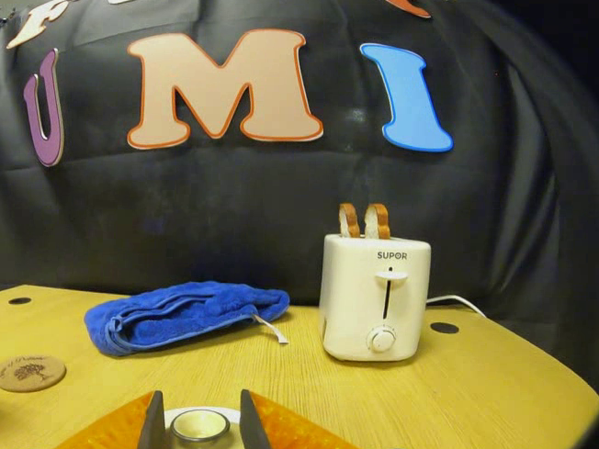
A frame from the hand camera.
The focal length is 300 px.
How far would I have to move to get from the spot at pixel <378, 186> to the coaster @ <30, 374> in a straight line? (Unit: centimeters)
My estimate is 65 centimeters.
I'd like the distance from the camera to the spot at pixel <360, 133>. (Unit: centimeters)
57 centimeters or so.
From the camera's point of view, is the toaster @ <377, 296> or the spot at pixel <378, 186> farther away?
The spot at pixel <378, 186> is the more distant one.
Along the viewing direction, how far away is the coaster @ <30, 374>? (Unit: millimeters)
It's about 177 millimeters away.
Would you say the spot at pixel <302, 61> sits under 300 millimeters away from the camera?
No
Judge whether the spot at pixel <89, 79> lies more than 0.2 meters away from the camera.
Yes
